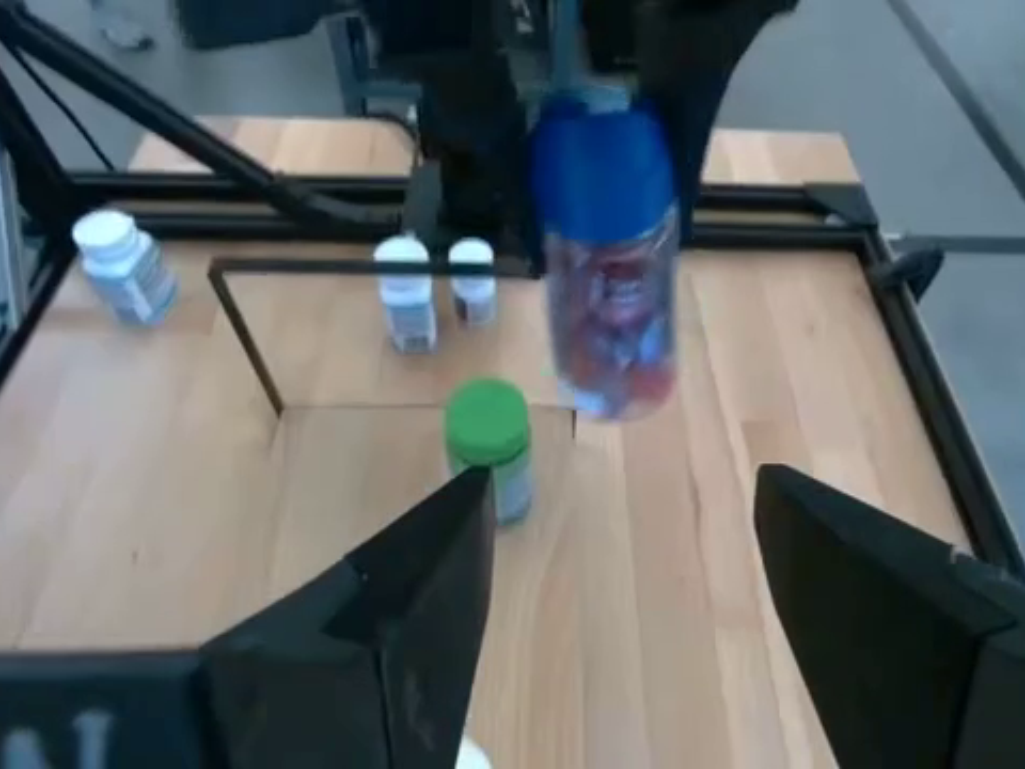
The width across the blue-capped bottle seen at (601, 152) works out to 37 millimetres.
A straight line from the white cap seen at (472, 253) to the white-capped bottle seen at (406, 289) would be 60 millimetres long.
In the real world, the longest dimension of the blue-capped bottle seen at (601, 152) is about 94 millimetres.
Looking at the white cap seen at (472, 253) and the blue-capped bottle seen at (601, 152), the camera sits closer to the blue-capped bottle.
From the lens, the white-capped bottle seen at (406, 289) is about 517 millimetres away.
